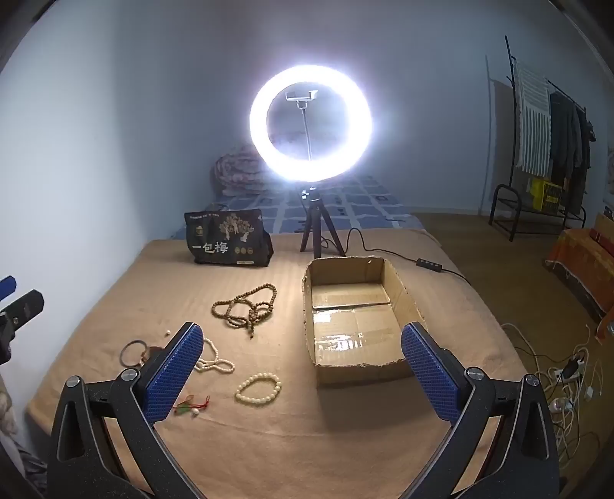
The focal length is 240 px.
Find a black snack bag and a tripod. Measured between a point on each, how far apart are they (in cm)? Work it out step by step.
Black snack bag: pixel (226, 238), depth ≈ 59.3 cm
Tripod: pixel (314, 220), depth ≈ 54.5 cm
Offset in the image plane ≈ 22.8 cm
Depth offset = 59.3 - 54.5 = 4.8 cm
Straight-line distance = sqrt(offset in the image plane^2 + depth offset^2) = sqrt(22.8^2 + 4.8^2) = 23.3 cm
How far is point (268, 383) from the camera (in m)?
0.311
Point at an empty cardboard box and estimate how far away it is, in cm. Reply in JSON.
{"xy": [399, 284], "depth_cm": 41.0}
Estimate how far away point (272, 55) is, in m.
1.220
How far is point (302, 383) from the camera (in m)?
0.309
